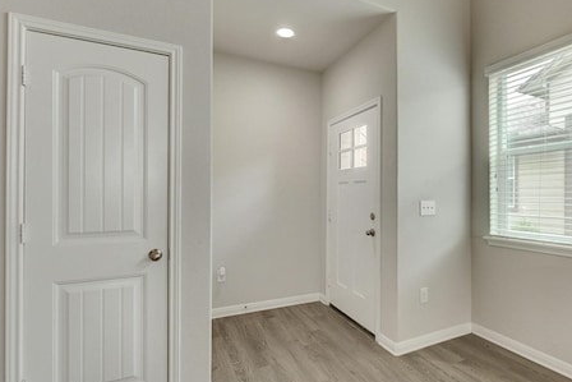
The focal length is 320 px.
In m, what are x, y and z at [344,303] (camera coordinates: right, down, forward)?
(0.62, 1.16, 3.20)

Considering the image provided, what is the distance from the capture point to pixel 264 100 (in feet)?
11.5

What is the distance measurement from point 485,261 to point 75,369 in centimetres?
289

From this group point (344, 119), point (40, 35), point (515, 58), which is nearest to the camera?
point (40, 35)

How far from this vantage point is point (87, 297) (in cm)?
176

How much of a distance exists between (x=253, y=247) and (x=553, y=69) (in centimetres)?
304

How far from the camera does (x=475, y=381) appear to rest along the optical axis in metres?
1.97

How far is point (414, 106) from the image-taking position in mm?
2458

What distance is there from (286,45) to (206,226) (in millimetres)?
2054

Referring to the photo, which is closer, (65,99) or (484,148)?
(65,99)

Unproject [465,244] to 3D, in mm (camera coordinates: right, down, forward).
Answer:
(1625, 483, 2655)

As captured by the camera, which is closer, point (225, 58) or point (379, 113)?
point (379, 113)

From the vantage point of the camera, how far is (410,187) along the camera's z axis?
2442 millimetres

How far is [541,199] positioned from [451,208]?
26.0 inches

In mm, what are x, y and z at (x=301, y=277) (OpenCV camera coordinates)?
(216, 998, 3648)

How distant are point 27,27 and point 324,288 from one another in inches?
125

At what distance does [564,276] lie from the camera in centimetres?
195

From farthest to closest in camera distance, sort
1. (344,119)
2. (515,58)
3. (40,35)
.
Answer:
(344,119)
(515,58)
(40,35)

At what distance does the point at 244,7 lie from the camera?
8.27 ft

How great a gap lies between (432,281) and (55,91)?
2760 mm

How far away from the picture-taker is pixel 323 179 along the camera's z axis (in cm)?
370

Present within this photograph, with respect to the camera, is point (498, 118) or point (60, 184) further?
point (498, 118)

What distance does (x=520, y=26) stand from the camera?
2.26 m
